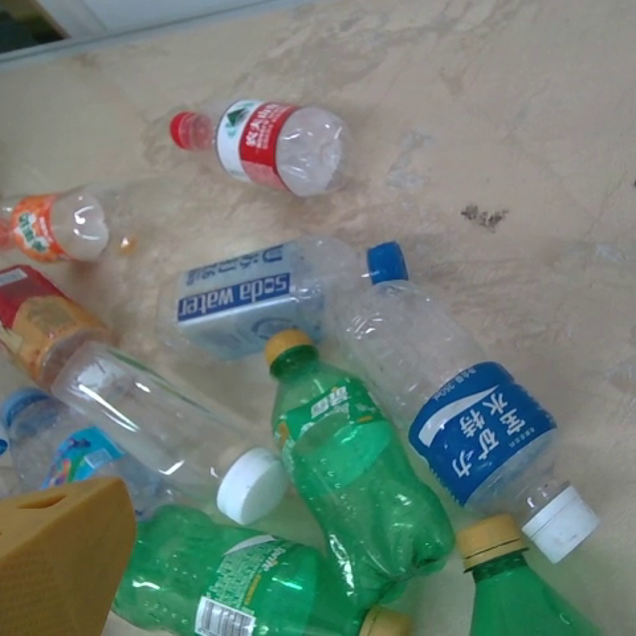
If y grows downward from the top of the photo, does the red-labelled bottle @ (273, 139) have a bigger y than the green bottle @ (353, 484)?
No.

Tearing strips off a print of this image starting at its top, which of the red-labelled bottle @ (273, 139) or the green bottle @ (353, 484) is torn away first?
The red-labelled bottle.

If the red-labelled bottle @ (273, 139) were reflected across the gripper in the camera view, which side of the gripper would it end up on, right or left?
Right.

